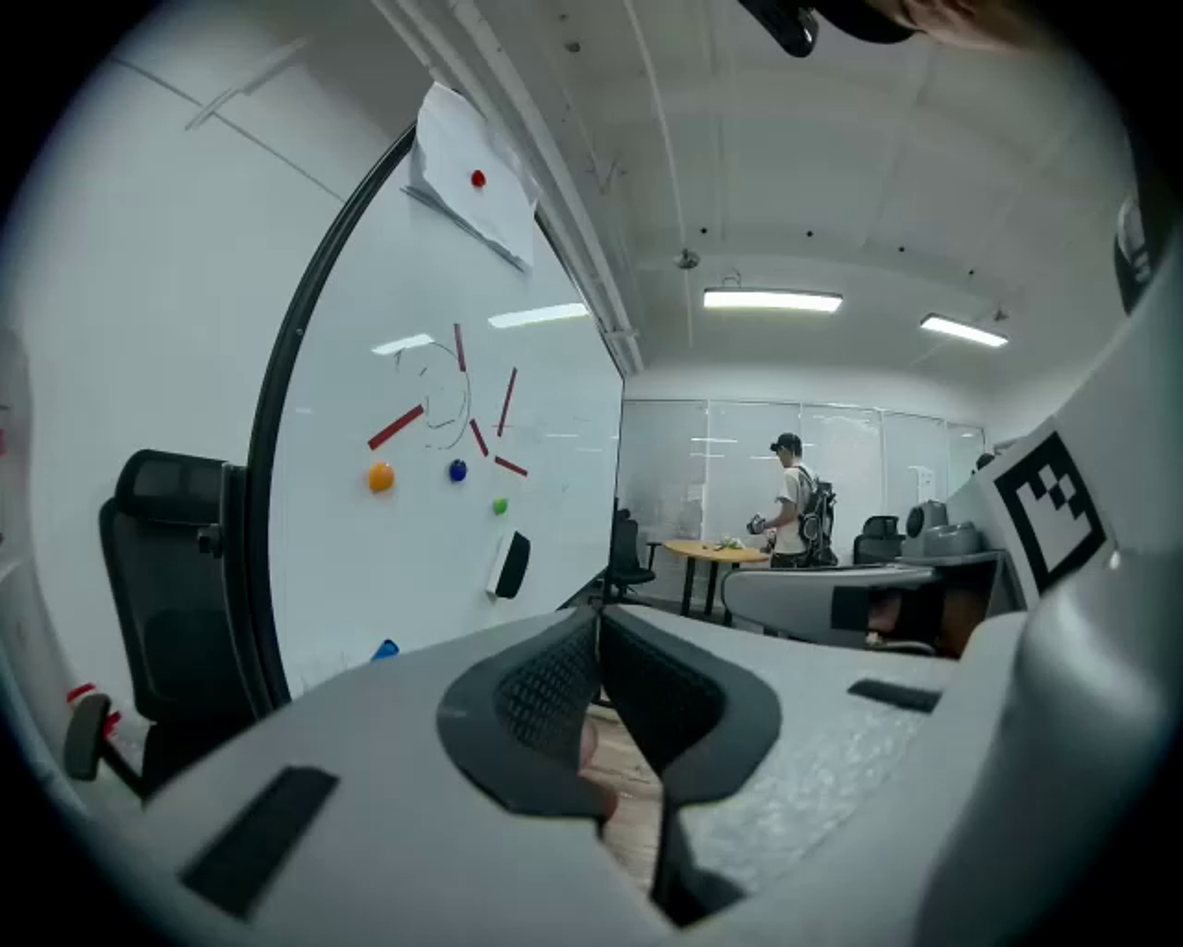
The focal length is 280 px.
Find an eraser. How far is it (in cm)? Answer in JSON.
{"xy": [511, 566], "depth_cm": 44.5}
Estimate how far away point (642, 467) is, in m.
3.333
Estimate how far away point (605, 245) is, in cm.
199.2
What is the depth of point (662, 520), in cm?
320.6
